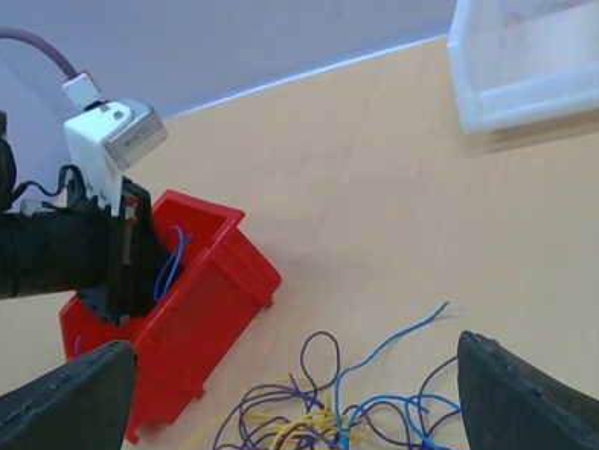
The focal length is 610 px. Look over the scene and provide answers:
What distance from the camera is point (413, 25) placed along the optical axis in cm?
64.1

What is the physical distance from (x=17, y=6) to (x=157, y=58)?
0.196 metres

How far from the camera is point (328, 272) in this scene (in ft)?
1.563

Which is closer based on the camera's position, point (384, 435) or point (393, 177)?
point (384, 435)

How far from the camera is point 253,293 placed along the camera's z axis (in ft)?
1.544

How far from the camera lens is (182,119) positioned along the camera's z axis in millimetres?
838

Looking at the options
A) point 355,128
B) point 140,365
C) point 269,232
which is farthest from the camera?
point 355,128

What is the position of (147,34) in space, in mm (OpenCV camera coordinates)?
(-190, -236, 774)

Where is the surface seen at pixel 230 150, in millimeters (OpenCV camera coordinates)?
(-78, -84, 702)

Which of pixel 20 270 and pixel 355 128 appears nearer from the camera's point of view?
pixel 20 270

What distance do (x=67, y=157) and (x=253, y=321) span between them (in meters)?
0.612

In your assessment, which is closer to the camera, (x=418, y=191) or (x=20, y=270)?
(x=20, y=270)

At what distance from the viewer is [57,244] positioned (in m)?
0.391

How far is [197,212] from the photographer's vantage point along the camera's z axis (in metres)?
0.499

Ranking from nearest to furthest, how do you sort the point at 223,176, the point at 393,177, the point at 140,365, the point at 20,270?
the point at 20,270
the point at 140,365
the point at 393,177
the point at 223,176

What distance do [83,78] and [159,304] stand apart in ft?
0.520

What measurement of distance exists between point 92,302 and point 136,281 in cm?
3.7

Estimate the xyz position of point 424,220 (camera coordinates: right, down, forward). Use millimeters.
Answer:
(95, -3, 459)

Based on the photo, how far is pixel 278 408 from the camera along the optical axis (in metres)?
0.409

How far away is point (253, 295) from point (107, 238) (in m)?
0.121

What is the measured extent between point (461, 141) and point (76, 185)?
11.79 inches

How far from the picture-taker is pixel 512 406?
0.105 m

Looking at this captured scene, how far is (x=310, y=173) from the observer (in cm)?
58.4
